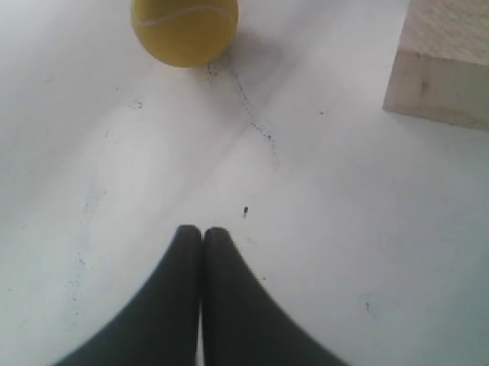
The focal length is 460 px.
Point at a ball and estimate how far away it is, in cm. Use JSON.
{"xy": [183, 11], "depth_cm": 22.6}
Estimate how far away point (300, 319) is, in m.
0.221
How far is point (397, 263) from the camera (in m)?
0.218
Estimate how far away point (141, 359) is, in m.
0.062
